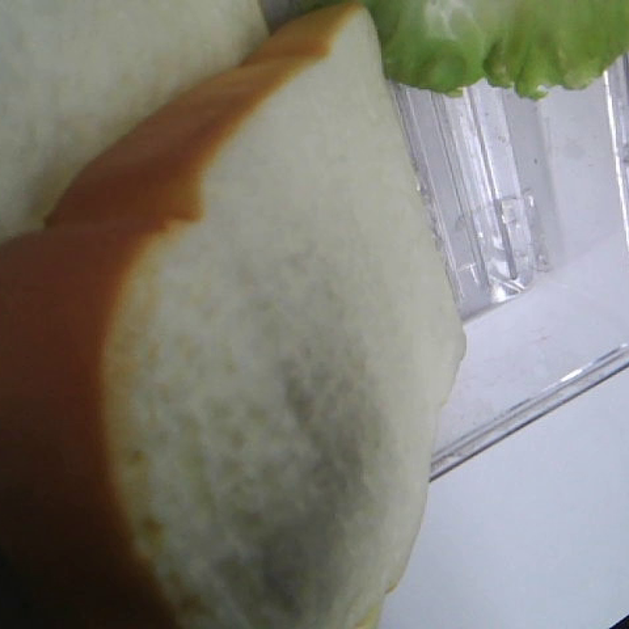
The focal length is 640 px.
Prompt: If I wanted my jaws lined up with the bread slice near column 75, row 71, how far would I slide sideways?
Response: left by 47 millimetres

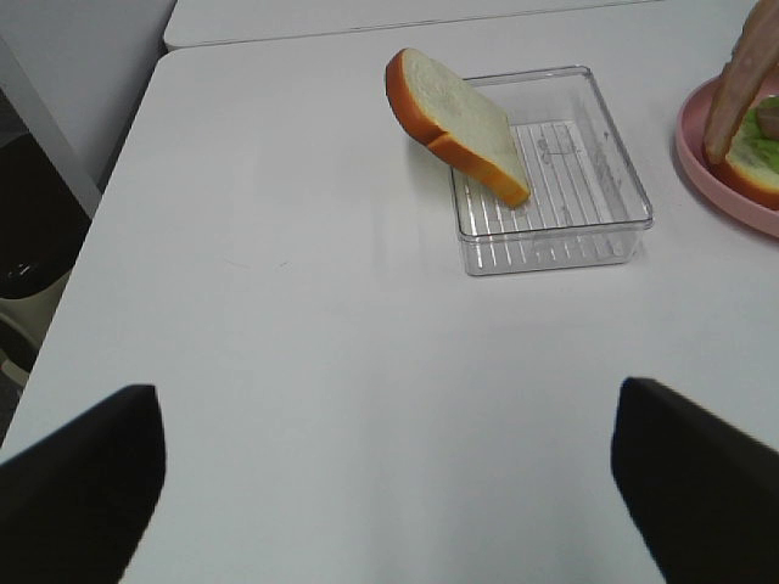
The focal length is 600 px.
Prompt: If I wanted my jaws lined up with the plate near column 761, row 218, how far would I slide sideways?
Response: right by 268 millimetres

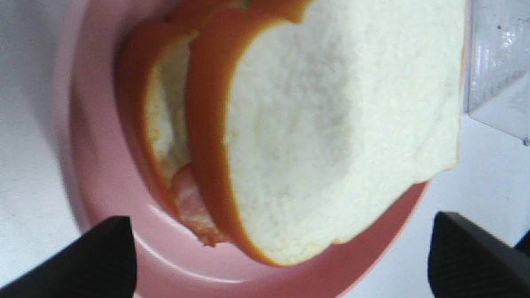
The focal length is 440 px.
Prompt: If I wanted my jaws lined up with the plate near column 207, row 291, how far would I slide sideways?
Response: left by 31 millimetres

